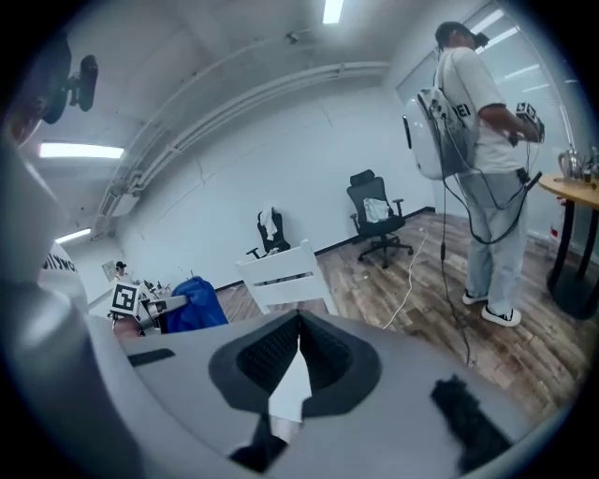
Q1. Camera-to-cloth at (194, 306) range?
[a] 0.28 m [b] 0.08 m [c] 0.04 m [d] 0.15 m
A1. a

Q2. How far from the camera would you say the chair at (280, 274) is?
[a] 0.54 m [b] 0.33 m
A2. a

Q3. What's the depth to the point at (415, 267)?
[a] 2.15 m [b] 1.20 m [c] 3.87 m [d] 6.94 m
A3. b

